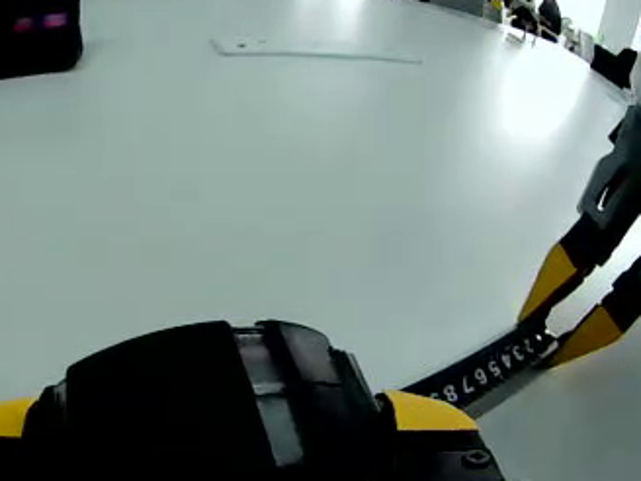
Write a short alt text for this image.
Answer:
A robot gripper with yellow tips holds the end of a black tape measure's numbered strip above a white surface.
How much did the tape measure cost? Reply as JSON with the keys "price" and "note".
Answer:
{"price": null, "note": "The photo doesn't show what the tape measure cost."}
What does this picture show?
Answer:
It shows a wide view over a white tabletop, with a dark tape measure in the foreground and a yellow-tipped gripper at the right gripping its pulled-out strip.
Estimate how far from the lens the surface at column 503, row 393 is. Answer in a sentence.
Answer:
That's 18.6 cm.
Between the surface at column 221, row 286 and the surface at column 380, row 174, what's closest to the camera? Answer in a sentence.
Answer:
That's the surface at column 221, row 286.
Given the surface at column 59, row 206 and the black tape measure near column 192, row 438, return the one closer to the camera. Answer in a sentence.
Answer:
It's the black tape measure near column 192, row 438.
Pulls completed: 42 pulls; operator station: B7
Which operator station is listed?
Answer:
Station B7
